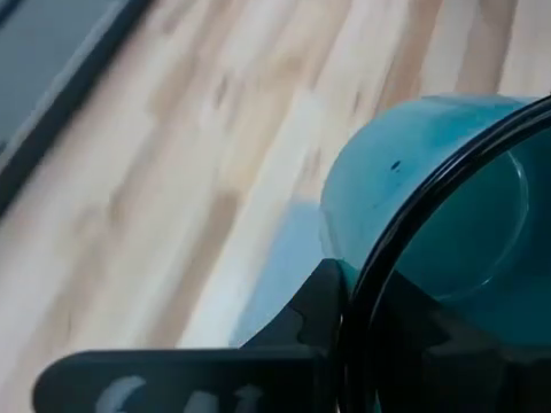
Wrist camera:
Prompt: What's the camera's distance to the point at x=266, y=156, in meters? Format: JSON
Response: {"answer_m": 0.405}

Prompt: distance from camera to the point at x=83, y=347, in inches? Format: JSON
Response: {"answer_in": 13.8}

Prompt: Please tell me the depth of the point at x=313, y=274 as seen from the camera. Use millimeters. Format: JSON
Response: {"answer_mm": 94}

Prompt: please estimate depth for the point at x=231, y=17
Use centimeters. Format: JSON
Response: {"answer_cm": 48.4}

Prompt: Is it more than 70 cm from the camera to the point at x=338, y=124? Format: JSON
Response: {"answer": false}

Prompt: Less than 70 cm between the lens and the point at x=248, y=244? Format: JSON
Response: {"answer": true}

